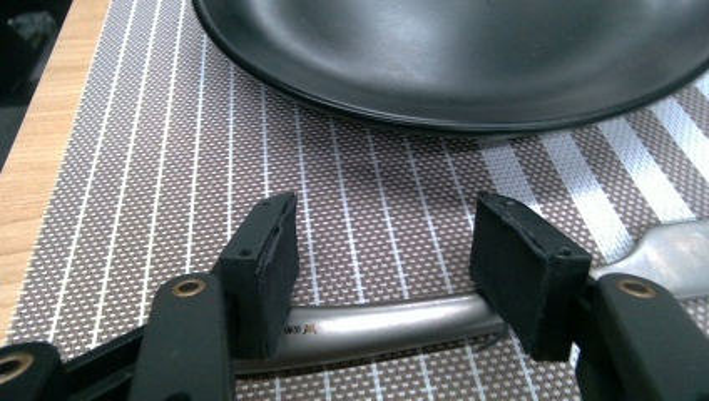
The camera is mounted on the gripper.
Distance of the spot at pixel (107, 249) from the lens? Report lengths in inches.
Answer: 4.6 inches.
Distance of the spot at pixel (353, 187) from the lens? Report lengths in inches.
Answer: 4.8 inches.
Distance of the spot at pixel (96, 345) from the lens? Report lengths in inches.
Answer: 4.0 inches.
